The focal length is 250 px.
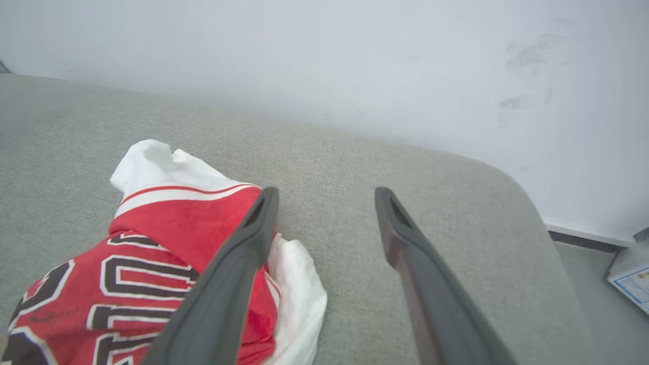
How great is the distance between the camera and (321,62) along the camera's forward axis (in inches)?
19.24

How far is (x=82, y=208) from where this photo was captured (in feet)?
0.81

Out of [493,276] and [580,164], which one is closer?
[493,276]

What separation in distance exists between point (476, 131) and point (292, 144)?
40.0 centimetres

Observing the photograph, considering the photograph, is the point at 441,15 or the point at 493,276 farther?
the point at 441,15

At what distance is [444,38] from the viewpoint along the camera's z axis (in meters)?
0.41

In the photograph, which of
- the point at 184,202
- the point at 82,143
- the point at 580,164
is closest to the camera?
the point at 184,202

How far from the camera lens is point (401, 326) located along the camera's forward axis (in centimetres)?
20.3

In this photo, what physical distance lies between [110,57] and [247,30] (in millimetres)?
398

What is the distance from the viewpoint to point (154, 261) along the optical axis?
0.552 feet

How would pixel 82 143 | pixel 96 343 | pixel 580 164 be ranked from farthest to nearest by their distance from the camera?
pixel 580 164 → pixel 82 143 → pixel 96 343

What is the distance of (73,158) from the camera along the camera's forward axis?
29.1 cm

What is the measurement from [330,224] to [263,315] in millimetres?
111

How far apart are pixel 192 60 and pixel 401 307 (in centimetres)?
62.3

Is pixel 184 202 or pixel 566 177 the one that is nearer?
pixel 184 202

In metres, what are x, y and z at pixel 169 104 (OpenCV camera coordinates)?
(-0.255, -0.124, 0.405)

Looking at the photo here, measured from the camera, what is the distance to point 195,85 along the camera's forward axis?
59.2 cm

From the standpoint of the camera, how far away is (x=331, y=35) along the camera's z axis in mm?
451

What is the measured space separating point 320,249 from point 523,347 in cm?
19.4

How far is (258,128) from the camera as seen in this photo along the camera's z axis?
377 millimetres

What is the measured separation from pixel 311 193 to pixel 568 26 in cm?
47.3

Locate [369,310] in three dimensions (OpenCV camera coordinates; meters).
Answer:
(0.040, 0.113, 0.209)

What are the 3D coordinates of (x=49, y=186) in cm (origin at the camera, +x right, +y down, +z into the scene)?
(-30.5, 0.8, 26.0)
